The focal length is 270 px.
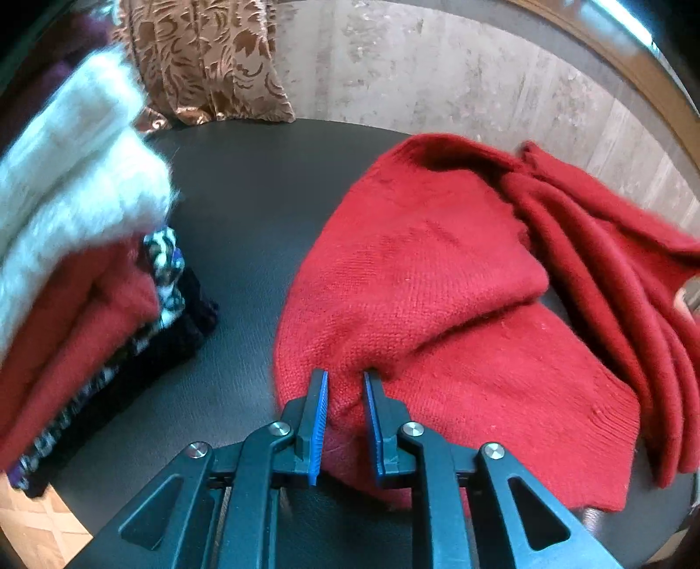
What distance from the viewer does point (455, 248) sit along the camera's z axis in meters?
0.16

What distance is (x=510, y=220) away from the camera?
203 millimetres

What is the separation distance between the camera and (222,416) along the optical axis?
0.12 meters

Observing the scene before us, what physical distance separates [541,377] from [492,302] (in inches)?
2.24

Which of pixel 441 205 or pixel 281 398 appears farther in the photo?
pixel 441 205

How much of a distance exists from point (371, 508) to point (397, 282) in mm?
113

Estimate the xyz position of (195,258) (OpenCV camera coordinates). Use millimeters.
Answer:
(-112, -33, 178)

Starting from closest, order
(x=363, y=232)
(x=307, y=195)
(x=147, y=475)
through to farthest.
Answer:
1. (x=147, y=475)
2. (x=363, y=232)
3. (x=307, y=195)

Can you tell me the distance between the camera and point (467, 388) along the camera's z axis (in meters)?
0.12

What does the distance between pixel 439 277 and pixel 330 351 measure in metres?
0.07

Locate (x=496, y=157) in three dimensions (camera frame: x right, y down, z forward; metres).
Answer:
(0.162, -0.154, 0.224)

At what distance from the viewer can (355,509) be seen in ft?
0.31

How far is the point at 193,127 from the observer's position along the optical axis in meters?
0.38

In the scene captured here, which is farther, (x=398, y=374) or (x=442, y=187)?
(x=442, y=187)

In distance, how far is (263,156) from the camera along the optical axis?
0.28 metres

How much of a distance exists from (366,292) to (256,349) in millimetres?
67

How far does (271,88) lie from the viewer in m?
0.34

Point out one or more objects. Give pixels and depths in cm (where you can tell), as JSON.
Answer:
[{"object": "dark round table", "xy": [245, 197], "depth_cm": 22.6}, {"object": "brown patterned curtain", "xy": [206, 57]}, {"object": "red knitted sweater", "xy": [416, 280], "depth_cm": 14.0}]
